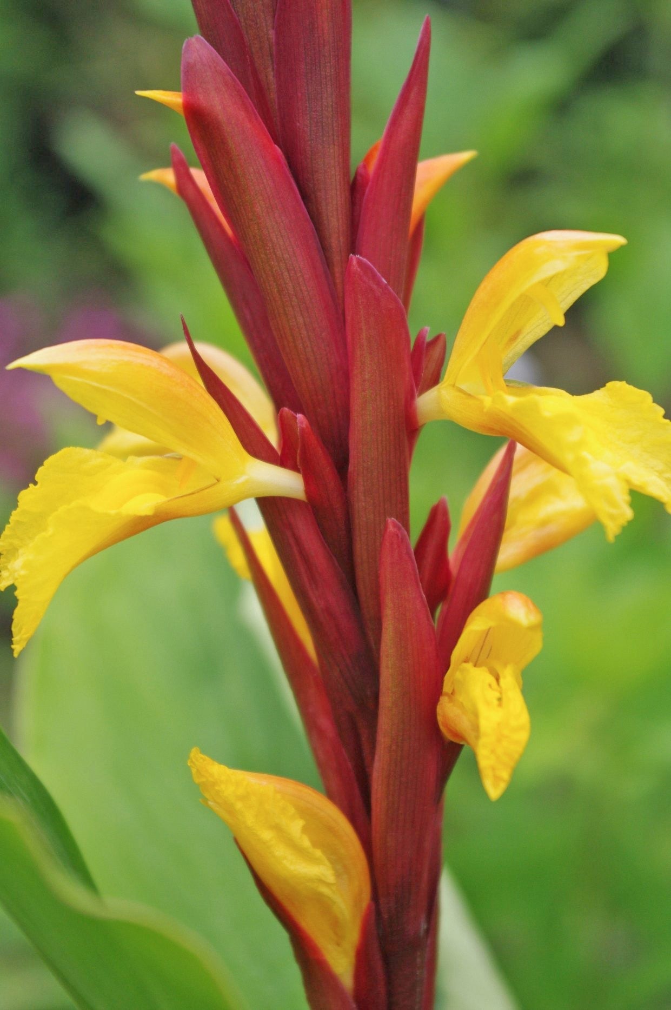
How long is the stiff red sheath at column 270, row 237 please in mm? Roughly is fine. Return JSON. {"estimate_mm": 45}
